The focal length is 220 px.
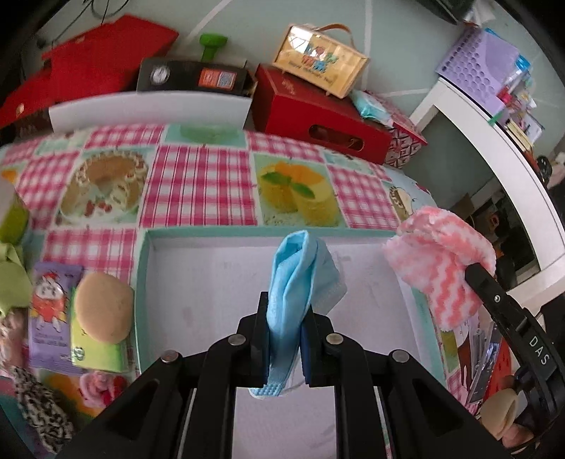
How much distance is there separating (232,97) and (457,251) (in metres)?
0.357

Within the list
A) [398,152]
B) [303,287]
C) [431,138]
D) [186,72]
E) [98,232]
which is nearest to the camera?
[303,287]

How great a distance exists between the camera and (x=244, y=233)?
0.619 ft

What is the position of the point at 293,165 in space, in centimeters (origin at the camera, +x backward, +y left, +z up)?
(-29.2, -1.7, 11.0)

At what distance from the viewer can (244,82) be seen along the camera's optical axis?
28.8 cm

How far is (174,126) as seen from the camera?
25.1 cm

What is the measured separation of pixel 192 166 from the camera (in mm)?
231

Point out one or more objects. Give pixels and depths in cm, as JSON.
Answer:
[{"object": "teal-rimmed tray", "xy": [141, 282], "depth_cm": 13.5}, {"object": "blue mask", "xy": [300, 279], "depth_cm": 8.9}, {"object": "checked cloth", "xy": [201, 184], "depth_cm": 22.4}]

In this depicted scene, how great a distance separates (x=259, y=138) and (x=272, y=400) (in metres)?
0.324

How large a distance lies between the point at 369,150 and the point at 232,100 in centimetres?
34.9

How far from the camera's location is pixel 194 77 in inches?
9.66

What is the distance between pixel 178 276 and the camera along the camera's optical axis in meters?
0.167

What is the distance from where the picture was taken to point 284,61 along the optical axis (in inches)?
15.40

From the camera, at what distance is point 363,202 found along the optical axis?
31.4 centimetres

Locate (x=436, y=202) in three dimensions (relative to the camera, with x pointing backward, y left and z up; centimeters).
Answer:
(-120.4, -107.5, 28.1)

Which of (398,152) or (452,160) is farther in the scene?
(452,160)

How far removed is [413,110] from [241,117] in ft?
2.348

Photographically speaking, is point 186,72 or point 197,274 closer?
point 197,274
